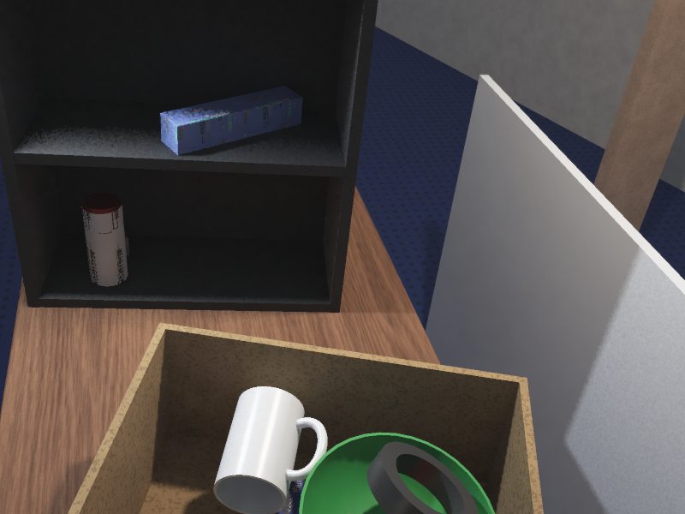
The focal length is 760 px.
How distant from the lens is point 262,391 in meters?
0.79

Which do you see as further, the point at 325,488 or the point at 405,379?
the point at 405,379

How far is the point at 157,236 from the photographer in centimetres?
122.3

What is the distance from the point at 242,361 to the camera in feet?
2.73

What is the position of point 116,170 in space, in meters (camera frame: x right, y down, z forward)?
(-0.342, -0.131, 1.147)

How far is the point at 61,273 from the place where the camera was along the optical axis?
3.678 feet

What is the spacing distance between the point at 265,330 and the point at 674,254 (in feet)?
6.40

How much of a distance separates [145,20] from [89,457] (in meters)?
0.57

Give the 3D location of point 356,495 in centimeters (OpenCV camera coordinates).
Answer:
(1.4, 23.6, 75.3)

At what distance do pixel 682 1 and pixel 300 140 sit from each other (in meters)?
1.39

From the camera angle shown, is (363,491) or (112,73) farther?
(112,73)

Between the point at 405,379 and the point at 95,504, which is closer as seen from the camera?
the point at 95,504

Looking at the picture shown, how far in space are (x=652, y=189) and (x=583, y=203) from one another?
46.31 inches

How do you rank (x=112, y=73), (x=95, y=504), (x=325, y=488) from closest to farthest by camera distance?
(x=95, y=504) < (x=325, y=488) < (x=112, y=73)

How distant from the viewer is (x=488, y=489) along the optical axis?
0.89 meters

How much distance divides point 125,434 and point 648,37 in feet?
5.96

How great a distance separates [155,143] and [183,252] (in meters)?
0.25

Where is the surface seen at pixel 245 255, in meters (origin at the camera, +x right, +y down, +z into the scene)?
(-0.154, -0.002, 1.202)

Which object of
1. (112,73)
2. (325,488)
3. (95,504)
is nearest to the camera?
(95,504)

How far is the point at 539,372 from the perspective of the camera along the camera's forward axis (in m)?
1.45

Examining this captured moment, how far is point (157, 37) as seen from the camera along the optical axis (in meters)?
1.03

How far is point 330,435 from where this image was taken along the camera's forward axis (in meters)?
0.88

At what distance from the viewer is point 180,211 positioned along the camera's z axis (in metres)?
1.20
